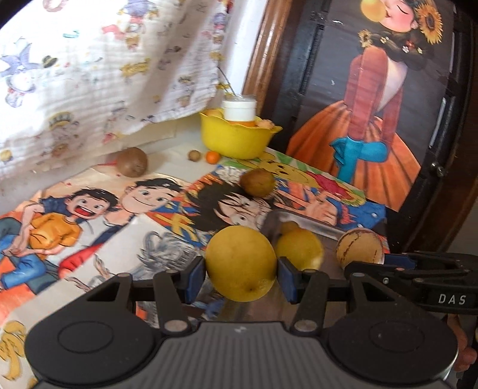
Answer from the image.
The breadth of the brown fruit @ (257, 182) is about 0.06 m.
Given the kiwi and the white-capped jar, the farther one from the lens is the white-capped jar.
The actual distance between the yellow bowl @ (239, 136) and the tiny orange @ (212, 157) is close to 0.08 m.
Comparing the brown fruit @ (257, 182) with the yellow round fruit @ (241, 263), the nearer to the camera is the yellow round fruit.
